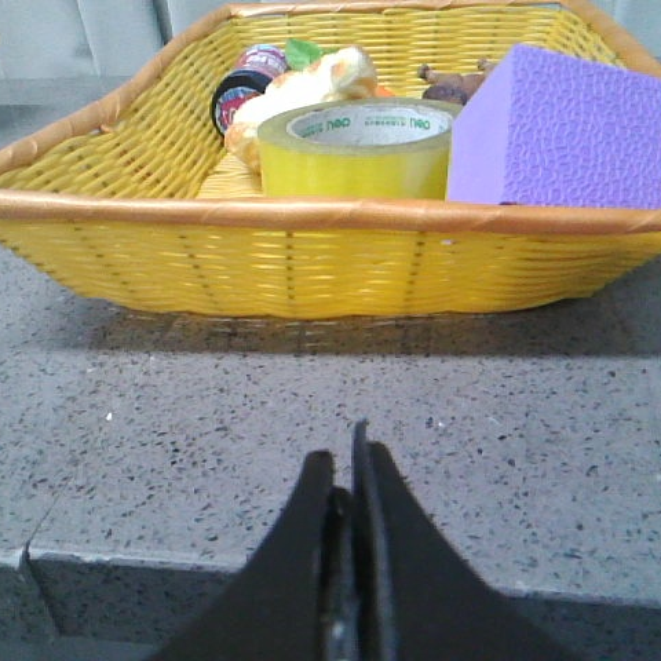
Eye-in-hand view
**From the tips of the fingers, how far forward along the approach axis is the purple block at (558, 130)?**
Something like 148 mm.

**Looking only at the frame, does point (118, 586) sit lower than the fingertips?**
Yes.

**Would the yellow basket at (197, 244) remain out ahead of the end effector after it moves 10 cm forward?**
yes

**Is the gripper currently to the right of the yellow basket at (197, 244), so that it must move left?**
yes

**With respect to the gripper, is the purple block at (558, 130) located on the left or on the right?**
The answer is right.

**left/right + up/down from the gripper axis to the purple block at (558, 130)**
The gripper should go 73 mm right and 48 mm up.

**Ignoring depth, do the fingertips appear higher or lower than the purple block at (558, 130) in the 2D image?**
The fingertips are lower in the 2D image.

